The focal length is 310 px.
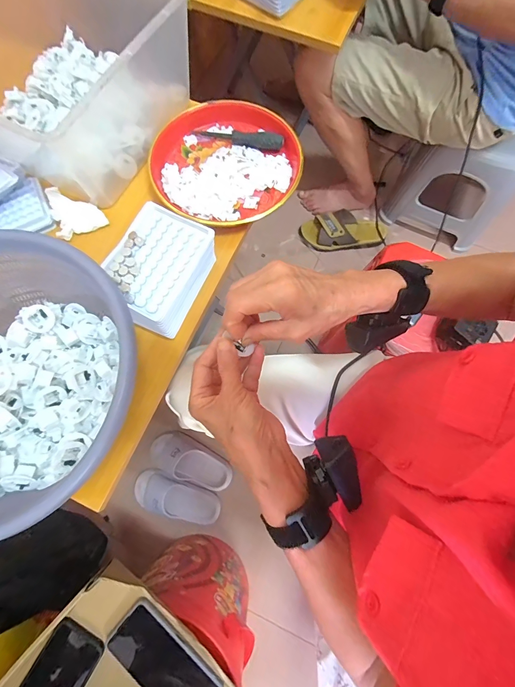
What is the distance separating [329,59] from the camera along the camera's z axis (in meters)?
0.62

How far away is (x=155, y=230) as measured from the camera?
385mm

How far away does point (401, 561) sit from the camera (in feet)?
0.68

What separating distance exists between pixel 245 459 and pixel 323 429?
19.3cm

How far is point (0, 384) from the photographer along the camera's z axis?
33.1 centimetres

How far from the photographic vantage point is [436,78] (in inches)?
24.36

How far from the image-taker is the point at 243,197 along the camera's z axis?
46.8 centimetres

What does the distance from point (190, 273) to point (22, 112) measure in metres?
0.39

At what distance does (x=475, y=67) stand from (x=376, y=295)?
0.66 meters

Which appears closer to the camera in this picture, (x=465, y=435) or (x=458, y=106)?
(x=465, y=435)

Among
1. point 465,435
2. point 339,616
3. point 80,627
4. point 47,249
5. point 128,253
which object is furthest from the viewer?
point 80,627

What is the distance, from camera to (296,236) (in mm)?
1004

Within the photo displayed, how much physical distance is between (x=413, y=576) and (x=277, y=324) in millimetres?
199

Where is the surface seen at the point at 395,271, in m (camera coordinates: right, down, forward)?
(0.132, -0.069, 0.300)

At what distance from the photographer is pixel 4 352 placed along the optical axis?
1.204 ft

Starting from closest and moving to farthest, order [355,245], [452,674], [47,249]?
[452,674] < [47,249] < [355,245]

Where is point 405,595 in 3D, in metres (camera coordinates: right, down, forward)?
(0.091, 0.155, 0.193)

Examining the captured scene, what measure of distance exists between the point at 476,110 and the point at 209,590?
1047 mm

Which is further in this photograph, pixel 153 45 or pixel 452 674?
pixel 153 45

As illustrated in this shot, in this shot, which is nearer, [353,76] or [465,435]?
[465,435]

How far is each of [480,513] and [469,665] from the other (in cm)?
7.0

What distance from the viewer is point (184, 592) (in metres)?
0.52

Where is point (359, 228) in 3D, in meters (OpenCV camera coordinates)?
(0.331, -0.373, 1.015)
